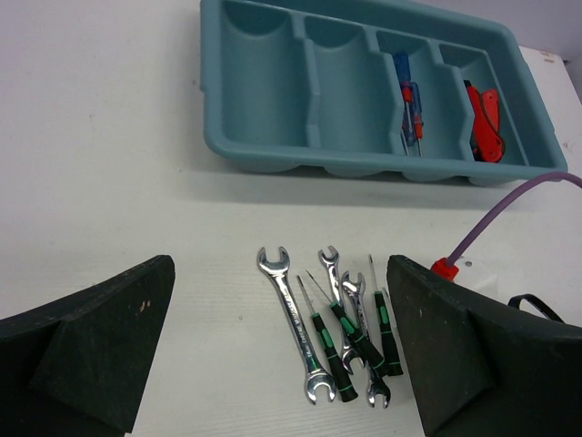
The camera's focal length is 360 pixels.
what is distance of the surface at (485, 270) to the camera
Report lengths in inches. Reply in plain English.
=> Its depth is about 12.9 inches.
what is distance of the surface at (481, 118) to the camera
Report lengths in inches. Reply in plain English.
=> Its depth is about 21.9 inches.
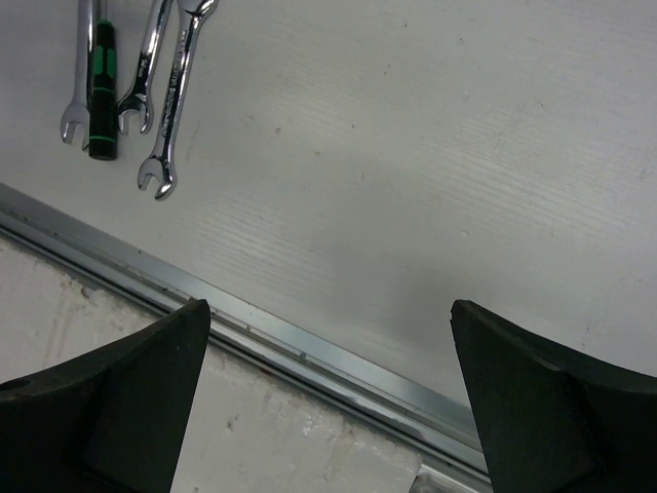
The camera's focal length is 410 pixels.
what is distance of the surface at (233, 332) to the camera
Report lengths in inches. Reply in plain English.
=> Its depth is about 10.8 inches.
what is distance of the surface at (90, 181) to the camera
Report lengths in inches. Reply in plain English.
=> Its depth is about 11.8 inches.
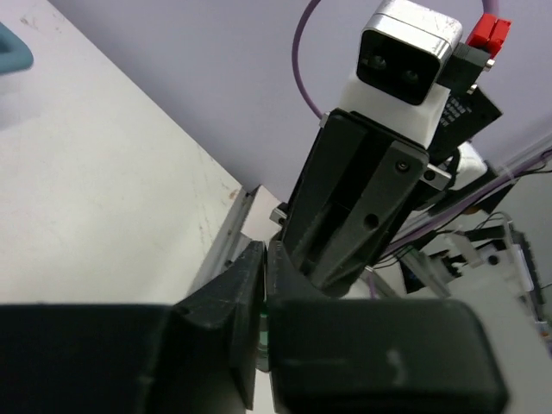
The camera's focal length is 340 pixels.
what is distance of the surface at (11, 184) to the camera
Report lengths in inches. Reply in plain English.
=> Its depth is about 14.2 inches.
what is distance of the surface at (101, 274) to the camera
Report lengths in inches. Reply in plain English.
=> Its depth is about 14.9 inches.
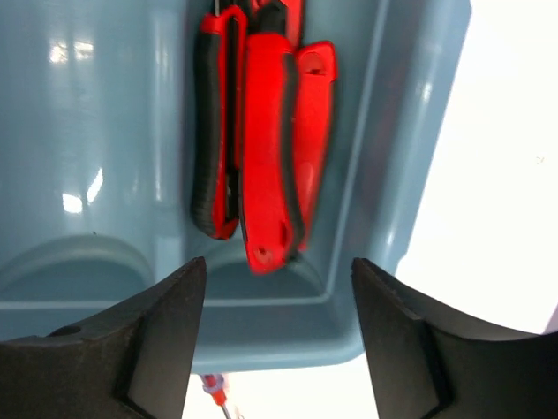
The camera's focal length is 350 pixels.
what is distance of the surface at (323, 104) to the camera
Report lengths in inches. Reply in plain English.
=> Its depth is about 8.3 inches.
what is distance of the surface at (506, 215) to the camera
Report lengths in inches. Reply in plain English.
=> Its depth is about 13.0 inches.
